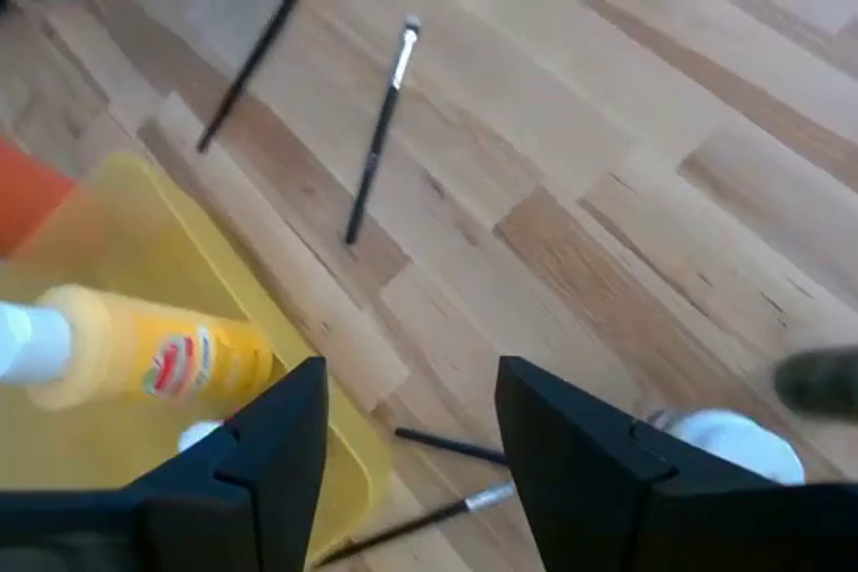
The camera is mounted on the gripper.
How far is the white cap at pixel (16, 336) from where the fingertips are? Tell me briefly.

Roughly 0.149 metres.

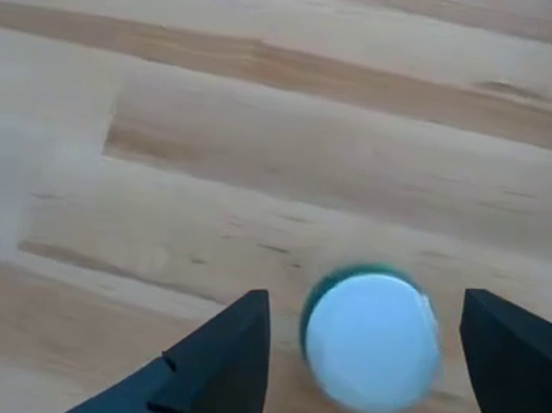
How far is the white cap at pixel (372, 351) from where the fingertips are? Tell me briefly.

Roughly 0.013 metres.

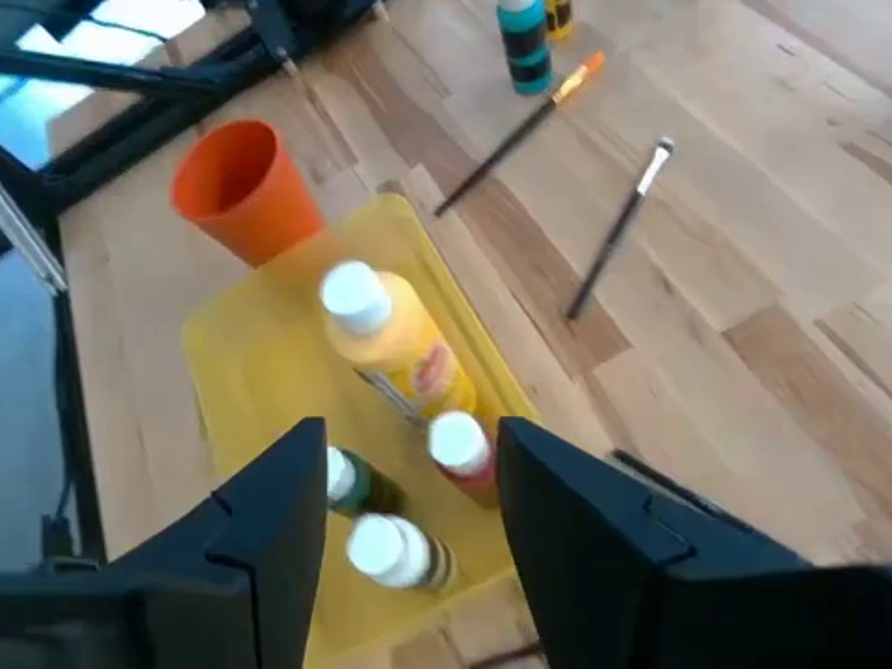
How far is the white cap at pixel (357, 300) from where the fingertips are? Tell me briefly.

Roughly 0.165 metres.

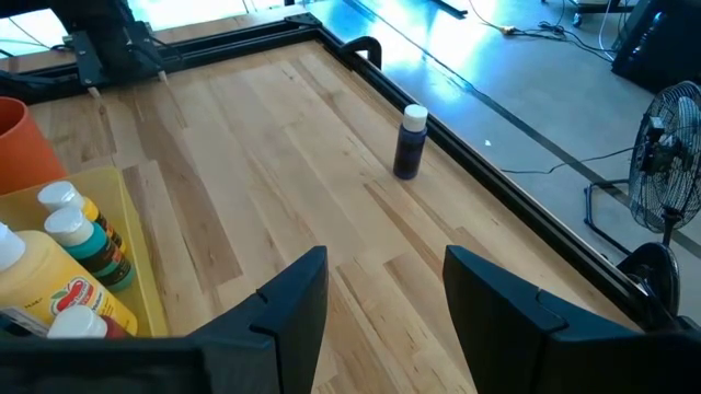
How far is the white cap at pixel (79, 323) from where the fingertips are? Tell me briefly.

Roughly 0.244 metres.

